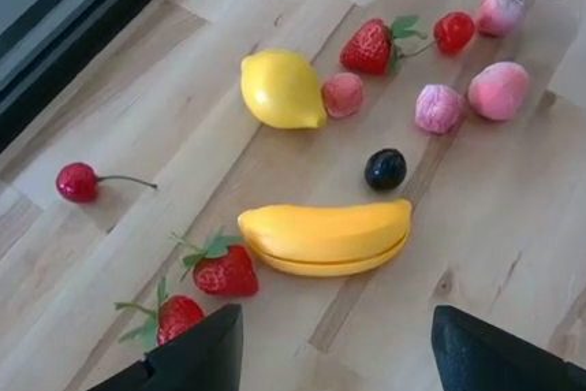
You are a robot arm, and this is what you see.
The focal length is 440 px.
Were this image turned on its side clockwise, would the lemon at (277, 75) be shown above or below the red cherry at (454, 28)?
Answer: above
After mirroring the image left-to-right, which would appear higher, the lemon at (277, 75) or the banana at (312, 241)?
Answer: the lemon
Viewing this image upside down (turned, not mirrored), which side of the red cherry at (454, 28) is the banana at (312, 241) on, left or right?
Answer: right
